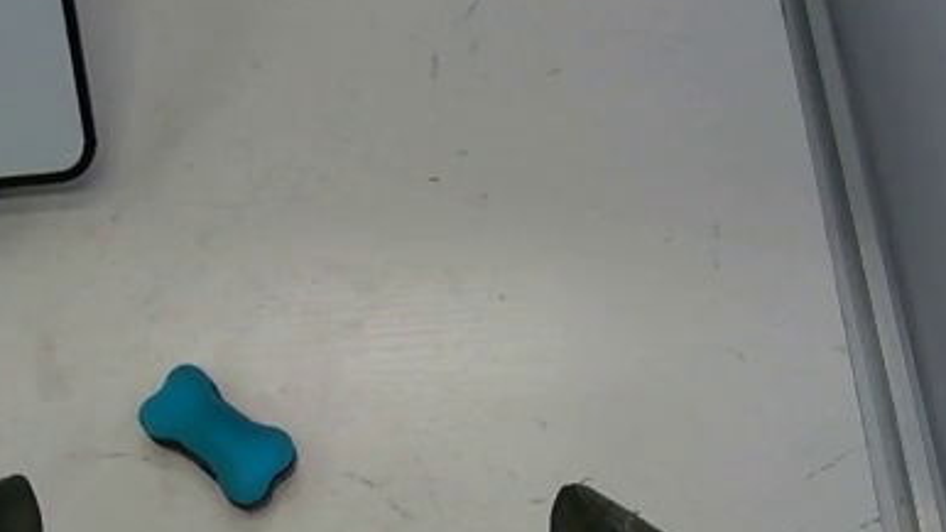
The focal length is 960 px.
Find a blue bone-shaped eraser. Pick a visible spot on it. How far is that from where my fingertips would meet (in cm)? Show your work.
Where the fingertips would meet: at (290, 503), depth: about 14.9 cm
Blue bone-shaped eraser: at (246, 454), depth: about 43.1 cm
Ahead = object depth - fingertip depth = 43.1 - 14.9 = 28.2 cm
Right of the fingertips: about -3.2 cm
Down from the fingertips: about 0.9 cm
Total distance = sqrt(ahead^2 + right^2 + down^2) = sqrt(28.2^2 + (-3.2)^2 + 0.9^2) = 28.4 cm
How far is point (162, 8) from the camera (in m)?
0.540
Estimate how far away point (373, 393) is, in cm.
46.0
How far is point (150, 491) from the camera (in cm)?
45.1
